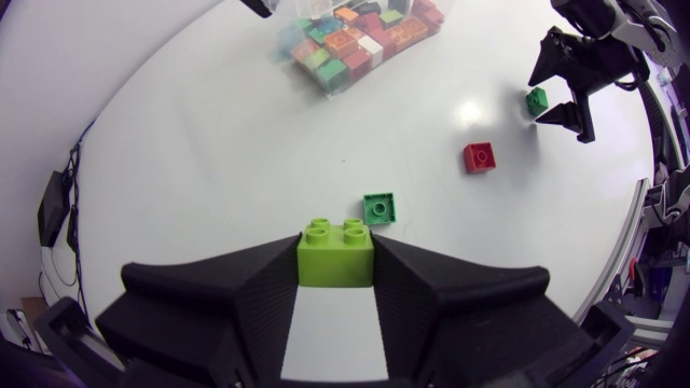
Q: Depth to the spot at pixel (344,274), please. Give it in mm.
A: It's roughly 96 millimeters from the lens.
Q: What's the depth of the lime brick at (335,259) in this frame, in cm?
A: That's 9.5 centimeters.
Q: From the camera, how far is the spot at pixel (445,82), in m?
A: The depth is 0.295 meters.
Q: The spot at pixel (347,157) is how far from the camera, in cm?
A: 28.5 centimeters, roughly.
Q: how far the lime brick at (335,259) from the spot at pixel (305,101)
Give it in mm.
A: About 253 millimeters.
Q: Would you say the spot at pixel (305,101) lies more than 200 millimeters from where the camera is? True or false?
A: true
